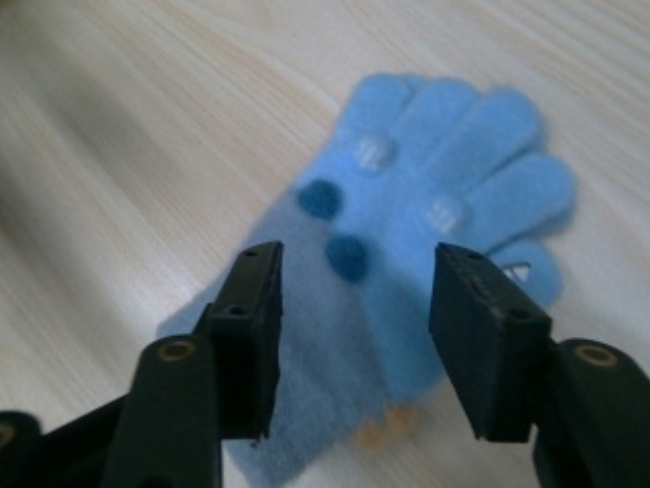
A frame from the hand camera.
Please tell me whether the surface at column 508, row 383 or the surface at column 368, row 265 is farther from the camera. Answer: the surface at column 368, row 265
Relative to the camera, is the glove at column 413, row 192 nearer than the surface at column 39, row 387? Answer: yes
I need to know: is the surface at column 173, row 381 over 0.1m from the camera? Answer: no
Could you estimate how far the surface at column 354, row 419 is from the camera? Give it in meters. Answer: 0.127m
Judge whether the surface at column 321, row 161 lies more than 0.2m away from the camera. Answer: no
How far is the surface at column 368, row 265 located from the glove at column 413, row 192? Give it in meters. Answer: 0.029m
